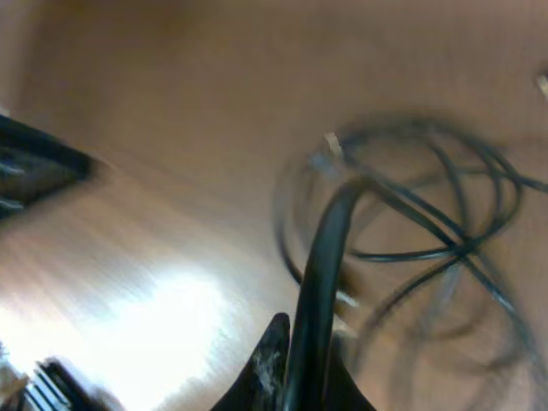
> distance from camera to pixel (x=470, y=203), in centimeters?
The z-distance from the camera to pixel (x=470, y=203) is 29.9 cm.
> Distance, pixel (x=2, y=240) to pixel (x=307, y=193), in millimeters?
In the real scene, pixel (x=2, y=240) and pixel (x=307, y=193) are separated by 655 mm, point to point.
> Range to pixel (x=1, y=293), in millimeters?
In camera coordinates, pixel (x=1, y=293) has a depth of 718 mm.
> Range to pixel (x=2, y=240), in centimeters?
The estimated depth of pixel (x=2, y=240) from the camera is 73.4 cm.
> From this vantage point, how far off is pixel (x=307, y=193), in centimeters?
Seen from the camera, pixel (x=307, y=193) lies at a depth of 38.4 cm.
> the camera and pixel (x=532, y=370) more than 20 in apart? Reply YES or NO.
NO
